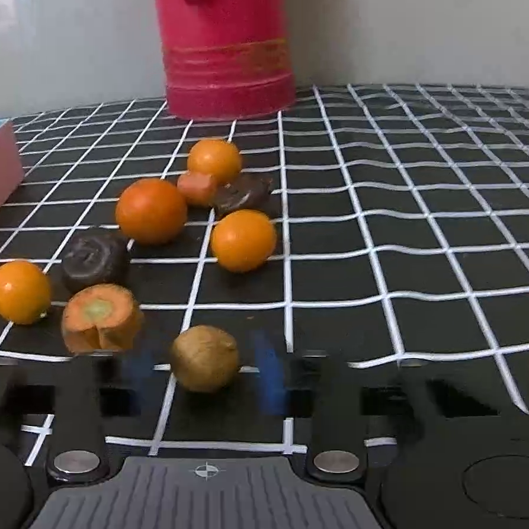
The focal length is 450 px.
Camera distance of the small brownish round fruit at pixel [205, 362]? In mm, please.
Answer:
Its depth is about 153 mm.
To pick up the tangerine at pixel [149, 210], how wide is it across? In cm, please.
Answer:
3.9 cm or so.
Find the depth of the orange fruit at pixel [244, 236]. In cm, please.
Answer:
21.4 cm.
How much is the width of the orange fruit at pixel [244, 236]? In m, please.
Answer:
Around 0.032 m across.
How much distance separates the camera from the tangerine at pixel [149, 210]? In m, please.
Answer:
It's about 0.241 m away.
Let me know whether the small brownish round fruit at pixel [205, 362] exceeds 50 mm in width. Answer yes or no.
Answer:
No.
